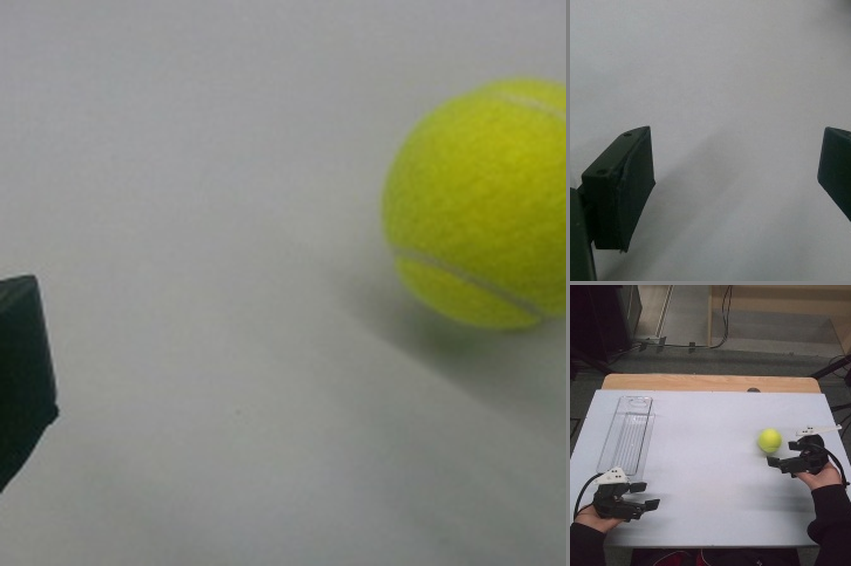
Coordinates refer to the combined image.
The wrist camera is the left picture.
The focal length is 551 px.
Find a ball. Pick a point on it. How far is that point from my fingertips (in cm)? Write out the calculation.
Where the fingertips would meet: at (325, 334), depth ≈ 11.2 cm
Ball: at (514, 201), depth ≈ 12.2 cm
Ahead = object depth - fingertip depth = 12.2 - 11.2 = 1.0 cm
Right of the fingertips ≈ 4.3 cm
Down from the fingertips ≈ -2.9 cm
Total distance = √(ahead² + right² + down²) = √(1.0² + 4.3² + (-2.9)²) = 5.3 cm
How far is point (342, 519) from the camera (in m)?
0.157
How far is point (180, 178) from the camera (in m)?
0.232
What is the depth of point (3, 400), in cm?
7.3
